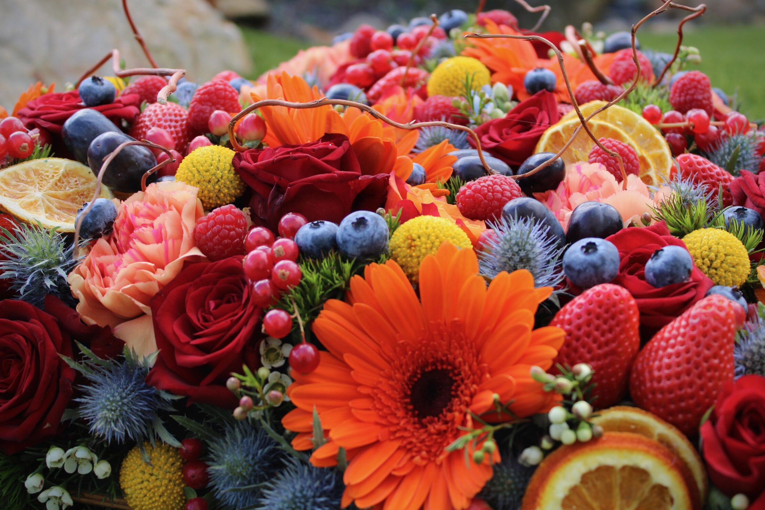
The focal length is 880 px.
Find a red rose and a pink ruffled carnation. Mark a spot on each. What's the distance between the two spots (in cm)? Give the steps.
Red rose: at (309, 181), depth ≈ 34.1 cm
Pink ruffled carnation: at (137, 261), depth ≈ 34.4 cm
Gap in the image plane ≈ 7.4 cm
Depth gap = 34.4 − 34.1 = 0.3 cm
Straight-line distance = √(gap in the image plane² + depth gap²) = √(7.4² + 0.3²) = 7.4 cm
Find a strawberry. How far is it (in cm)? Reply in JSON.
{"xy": [687, 363], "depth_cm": 29.9}
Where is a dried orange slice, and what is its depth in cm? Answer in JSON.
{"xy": [43, 191], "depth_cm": 39.2}
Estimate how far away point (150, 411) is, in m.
0.329
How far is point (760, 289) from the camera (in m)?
0.358
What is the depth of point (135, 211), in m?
0.362
